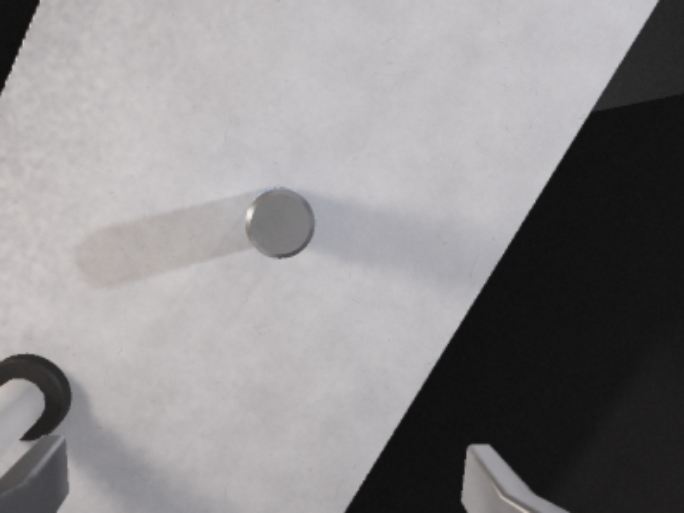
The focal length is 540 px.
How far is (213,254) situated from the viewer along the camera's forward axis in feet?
1.74

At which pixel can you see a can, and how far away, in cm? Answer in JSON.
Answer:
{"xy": [280, 223], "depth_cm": 40.1}

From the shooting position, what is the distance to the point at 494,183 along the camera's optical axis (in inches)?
21.98

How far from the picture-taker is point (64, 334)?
519mm

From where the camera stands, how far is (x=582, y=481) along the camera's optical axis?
0.72 m

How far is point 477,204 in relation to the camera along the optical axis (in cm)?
55.9

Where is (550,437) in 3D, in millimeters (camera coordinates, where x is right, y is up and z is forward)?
(296, -266, 812)

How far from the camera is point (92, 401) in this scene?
0.53 m

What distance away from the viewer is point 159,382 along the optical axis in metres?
0.54

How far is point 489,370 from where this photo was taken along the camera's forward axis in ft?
3.43
